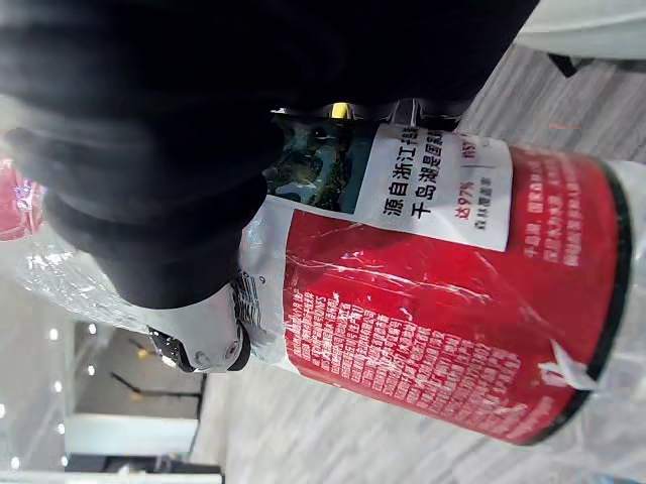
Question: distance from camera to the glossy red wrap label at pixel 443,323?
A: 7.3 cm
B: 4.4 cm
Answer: A

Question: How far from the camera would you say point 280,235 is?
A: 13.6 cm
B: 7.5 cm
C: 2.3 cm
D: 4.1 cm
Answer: B

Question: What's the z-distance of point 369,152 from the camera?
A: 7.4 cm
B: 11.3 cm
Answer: A

